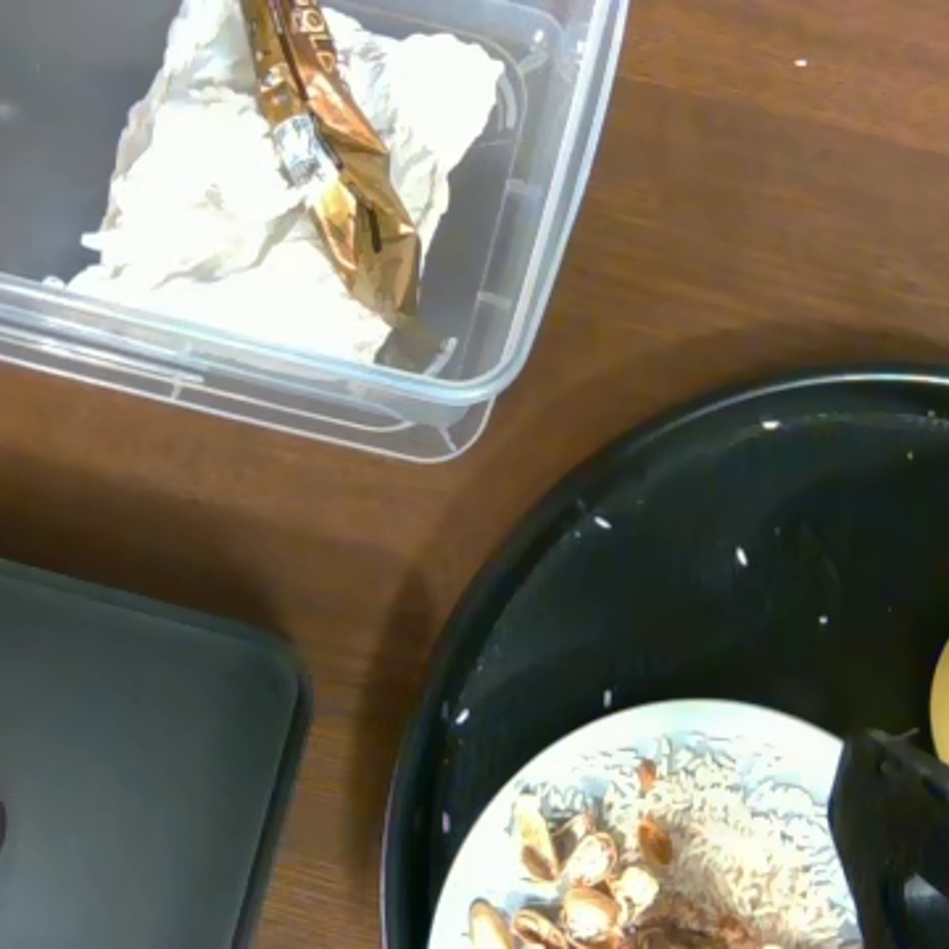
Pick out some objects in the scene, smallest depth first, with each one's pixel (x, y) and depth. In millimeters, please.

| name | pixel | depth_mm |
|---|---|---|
| pistachio shell | [633, 889] | 289 |
| pistachio shell | [591, 860] | 293 |
| pistachio shell | [539, 858] | 295 |
| gold foil wrapper | [322, 141] | 297 |
| white plate | [797, 752] | 298 |
| crumpled white tissue | [201, 222] | 310 |

